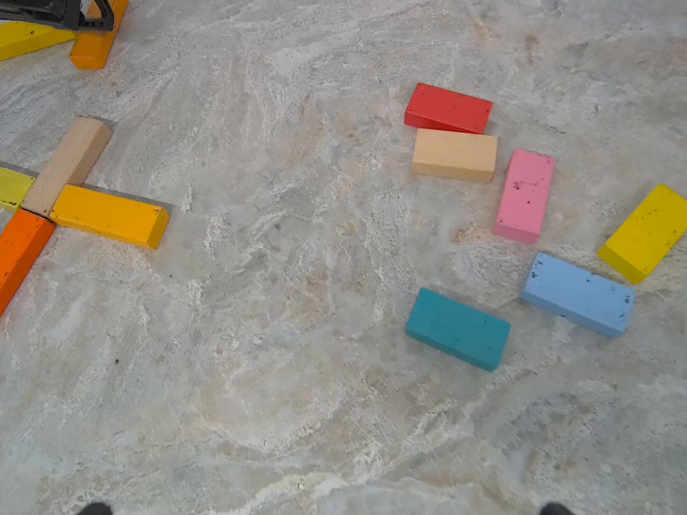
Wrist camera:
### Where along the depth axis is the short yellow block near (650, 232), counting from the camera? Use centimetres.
29.1 cm

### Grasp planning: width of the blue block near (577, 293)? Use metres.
0.032 m

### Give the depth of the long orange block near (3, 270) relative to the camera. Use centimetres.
33.7 cm

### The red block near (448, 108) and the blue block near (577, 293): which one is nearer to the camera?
The blue block

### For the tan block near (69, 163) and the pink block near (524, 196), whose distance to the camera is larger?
The tan block

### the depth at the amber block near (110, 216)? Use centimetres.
34.2 cm

